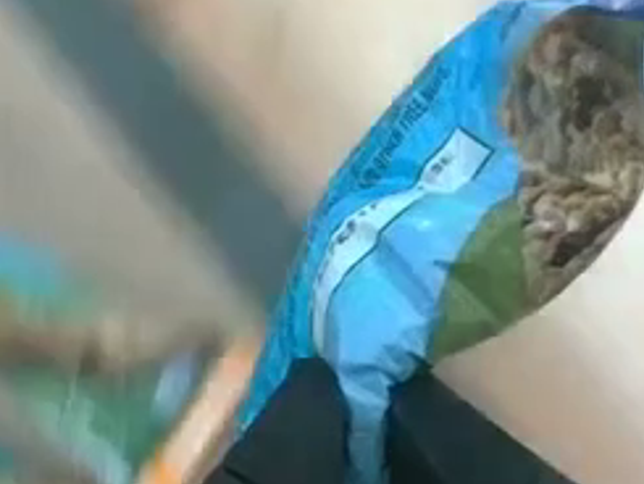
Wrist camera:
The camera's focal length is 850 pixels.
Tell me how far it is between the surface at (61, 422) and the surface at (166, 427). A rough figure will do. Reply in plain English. Around 25 mm, point to point.
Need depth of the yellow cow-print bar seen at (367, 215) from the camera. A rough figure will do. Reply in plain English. There isn't a yellow cow-print bar in this view.
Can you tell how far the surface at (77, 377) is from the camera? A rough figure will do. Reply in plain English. Roughly 191 mm.
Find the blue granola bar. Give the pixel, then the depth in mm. (492, 222), 100 mm
